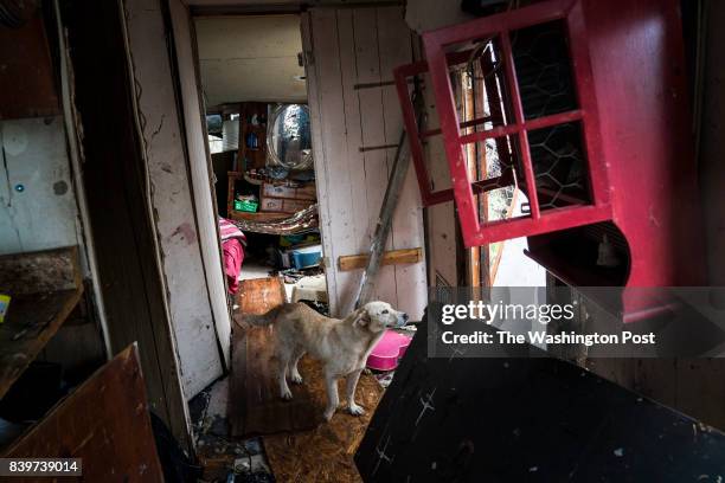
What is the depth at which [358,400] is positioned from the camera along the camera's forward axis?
265 cm

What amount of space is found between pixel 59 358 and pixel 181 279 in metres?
1.38

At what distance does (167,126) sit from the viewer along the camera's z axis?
255cm

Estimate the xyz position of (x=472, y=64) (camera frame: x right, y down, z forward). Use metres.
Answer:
(0.36, -0.57, 1.53)

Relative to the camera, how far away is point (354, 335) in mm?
2391

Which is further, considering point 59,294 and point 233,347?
point 233,347

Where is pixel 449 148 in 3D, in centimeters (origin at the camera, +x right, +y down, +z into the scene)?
(19, -20, 102)

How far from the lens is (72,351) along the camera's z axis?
1327 millimetres

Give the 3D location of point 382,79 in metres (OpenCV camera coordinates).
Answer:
(0.13, -1.08, 3.15)

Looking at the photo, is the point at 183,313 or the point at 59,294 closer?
the point at 59,294

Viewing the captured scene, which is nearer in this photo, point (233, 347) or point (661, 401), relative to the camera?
point (661, 401)

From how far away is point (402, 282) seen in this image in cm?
351

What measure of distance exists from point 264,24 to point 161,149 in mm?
1530

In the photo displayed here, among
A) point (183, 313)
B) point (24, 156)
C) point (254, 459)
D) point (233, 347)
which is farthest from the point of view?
point (233, 347)

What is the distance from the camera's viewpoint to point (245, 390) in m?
2.81

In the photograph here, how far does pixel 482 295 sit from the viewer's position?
2691mm

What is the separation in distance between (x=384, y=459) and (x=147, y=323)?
0.95 meters

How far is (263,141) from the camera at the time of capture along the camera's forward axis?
673 cm

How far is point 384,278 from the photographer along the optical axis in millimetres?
3475

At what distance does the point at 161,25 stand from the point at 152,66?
24 cm

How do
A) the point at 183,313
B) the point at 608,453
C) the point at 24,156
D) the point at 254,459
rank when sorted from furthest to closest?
the point at 183,313
the point at 254,459
the point at 24,156
the point at 608,453

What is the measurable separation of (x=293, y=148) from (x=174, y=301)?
426cm

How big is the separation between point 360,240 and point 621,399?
2.48 meters
